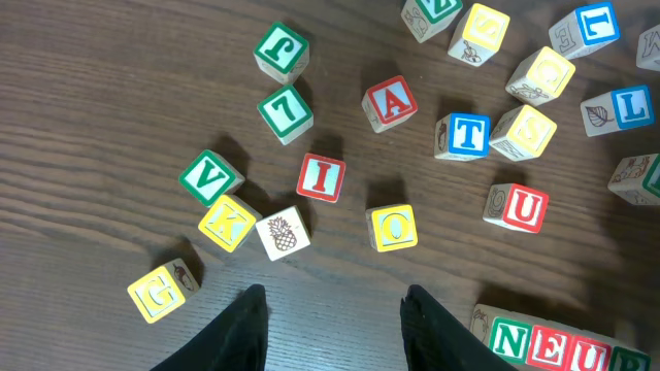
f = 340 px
Pick the item nearer the photo's right edge: the yellow-faced cube near 390,220 or the yellow cube near 526,129?
Answer: the yellow cube
When laying out callouts, which side of the yellow cube near 526,129, left or right, is nearer the gripper?
Answer: left
If a loop walks image rows from top to bottom, which of the pineapple-picture cube near 281,228 or the yellow cube near 526,129 does it hit first?
Answer: the yellow cube
Should I tell a person facing the camera to turn to their left from the pineapple-picture cube near 281,228 to find the yellow-faced cube near 390,220?
Answer: yes
